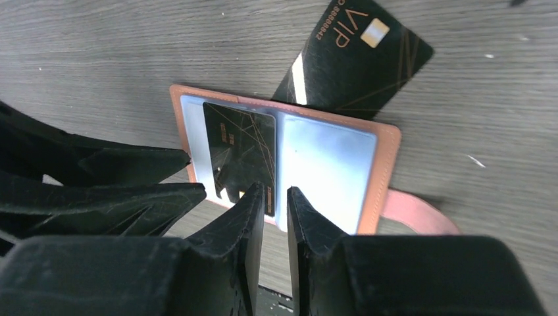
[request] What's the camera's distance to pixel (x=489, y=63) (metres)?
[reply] 0.121 m.
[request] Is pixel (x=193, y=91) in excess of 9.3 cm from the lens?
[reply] Yes.
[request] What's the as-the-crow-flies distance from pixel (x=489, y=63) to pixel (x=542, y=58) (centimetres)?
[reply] 1.7 cm.
